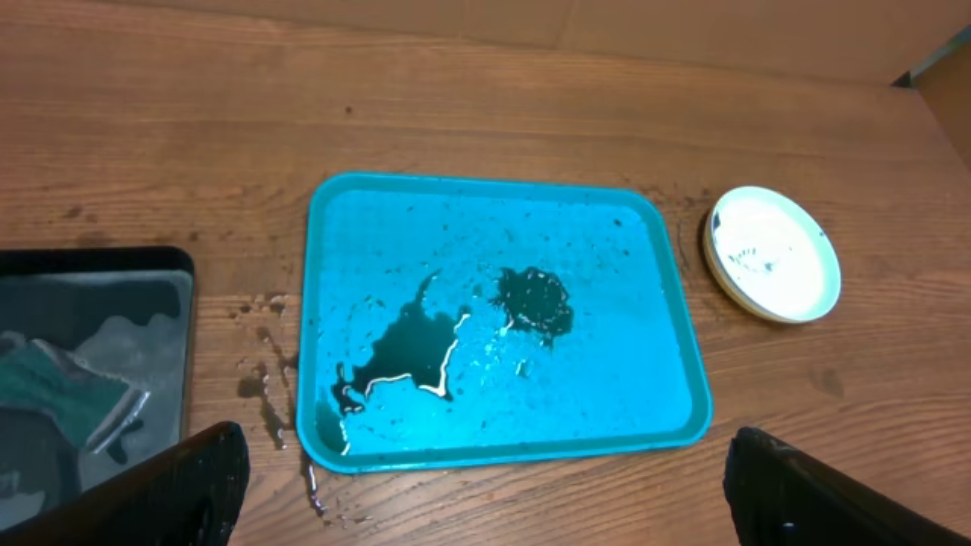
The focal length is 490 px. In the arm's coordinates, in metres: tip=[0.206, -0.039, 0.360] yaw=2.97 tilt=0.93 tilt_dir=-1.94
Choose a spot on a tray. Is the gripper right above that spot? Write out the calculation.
Tray: at (501, 346)
Spot straight below the gripper: (373, 497)
Gap right in the image: about 0.112 m
Gap up in the image: about 0.142 m
Image right, in the arm's axes = (cos(yaw), sin(yaw)) = (cos(2.97), sin(2.97)) = (-0.985, 0.171)
Image up, in the arm's axes = (-sin(yaw), cos(yaw)) = (-0.171, -0.985)
Move = gap right * image right + gap up * image up = 0.112 * (-0.985, 0.171) + 0.142 * (-0.171, -0.985) = (-0.135, -0.121) m
Target = tip + move = (0.206, -0.039) + (-0.135, -0.121) = (0.071, -0.160) m
Distance to move = sqrt((-0.135)^2 + (-0.121)^2) = 0.181 m
Lined up (within 0.02 m)? 0.181 >= 0.02, so no
